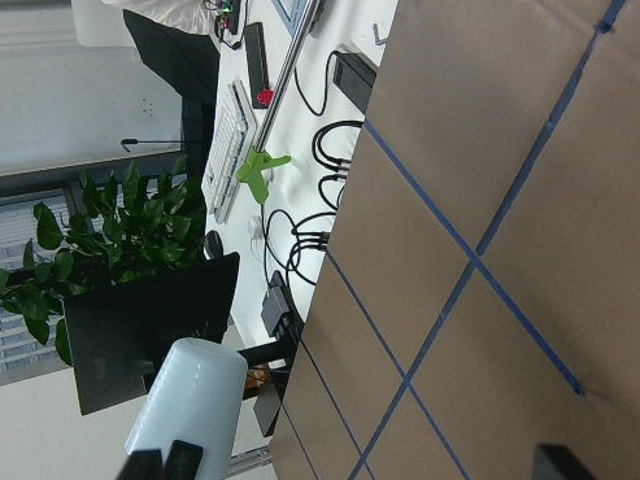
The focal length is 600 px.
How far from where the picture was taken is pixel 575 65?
1.545 feet

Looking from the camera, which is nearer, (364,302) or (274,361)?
(364,302)

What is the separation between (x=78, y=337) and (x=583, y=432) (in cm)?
85.6

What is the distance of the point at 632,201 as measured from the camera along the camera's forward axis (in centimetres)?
45.2

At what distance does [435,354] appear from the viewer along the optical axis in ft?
2.37

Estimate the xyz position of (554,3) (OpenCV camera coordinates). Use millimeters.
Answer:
(183, -184, 476)

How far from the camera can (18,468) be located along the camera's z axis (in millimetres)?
2318

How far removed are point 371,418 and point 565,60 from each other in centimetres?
60.3

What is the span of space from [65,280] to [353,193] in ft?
8.02

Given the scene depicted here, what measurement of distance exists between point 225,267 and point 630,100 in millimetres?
797

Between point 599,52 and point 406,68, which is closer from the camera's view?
point 599,52

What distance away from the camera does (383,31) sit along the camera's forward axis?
80.8 cm

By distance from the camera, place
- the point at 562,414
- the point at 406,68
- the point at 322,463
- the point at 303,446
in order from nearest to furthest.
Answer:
the point at 562,414
the point at 406,68
the point at 322,463
the point at 303,446

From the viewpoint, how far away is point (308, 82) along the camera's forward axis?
1022 mm

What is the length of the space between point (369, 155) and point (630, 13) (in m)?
0.37

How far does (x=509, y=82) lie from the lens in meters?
0.53

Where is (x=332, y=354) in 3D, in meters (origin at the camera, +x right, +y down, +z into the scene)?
(0.021, 0.188, 0.986)

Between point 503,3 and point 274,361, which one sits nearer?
point 503,3

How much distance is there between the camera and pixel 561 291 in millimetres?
530

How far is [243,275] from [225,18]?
631 mm

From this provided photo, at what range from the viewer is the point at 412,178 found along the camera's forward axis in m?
0.69

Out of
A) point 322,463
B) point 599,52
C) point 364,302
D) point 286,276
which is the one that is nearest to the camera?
point 599,52

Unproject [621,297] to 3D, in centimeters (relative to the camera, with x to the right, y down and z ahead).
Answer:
(23.4, 4.5, 47.8)
